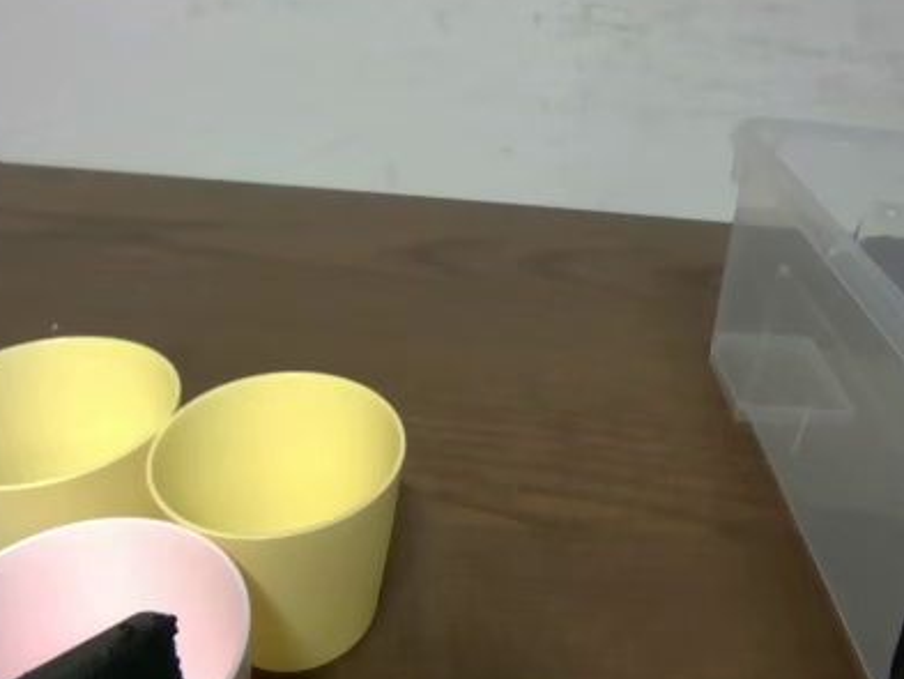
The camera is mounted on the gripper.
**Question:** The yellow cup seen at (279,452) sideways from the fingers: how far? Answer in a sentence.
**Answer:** To line the gripper up with the yellow cup seen at (279,452), it needs to move 8.9 centimetres to the left.

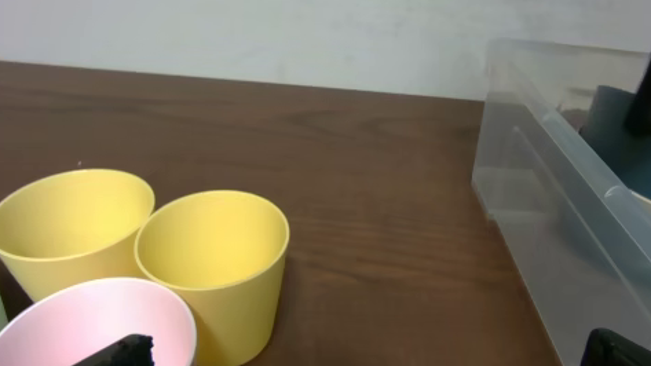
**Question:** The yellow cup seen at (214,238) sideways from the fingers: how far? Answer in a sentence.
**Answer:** To line the gripper up with the yellow cup seen at (214,238), it needs to move 8.9 centimetres to the left.

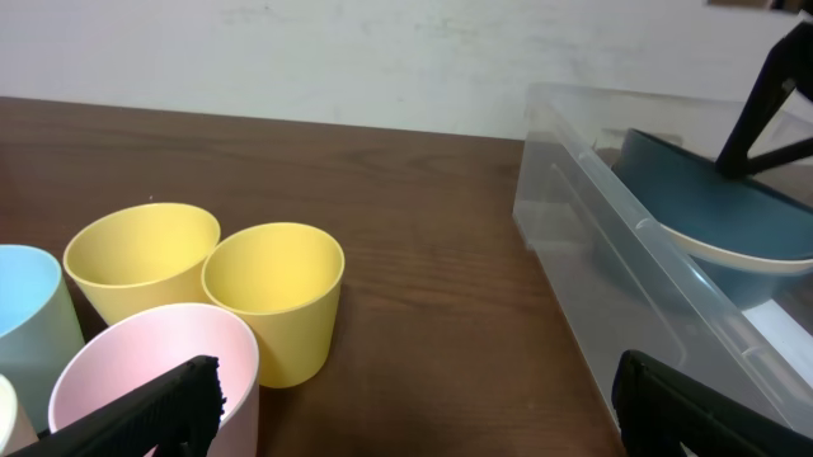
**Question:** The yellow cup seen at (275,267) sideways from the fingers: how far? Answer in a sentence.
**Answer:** To line the gripper up with the yellow cup seen at (275,267), it needs to move 8.9 centimetres to the left.

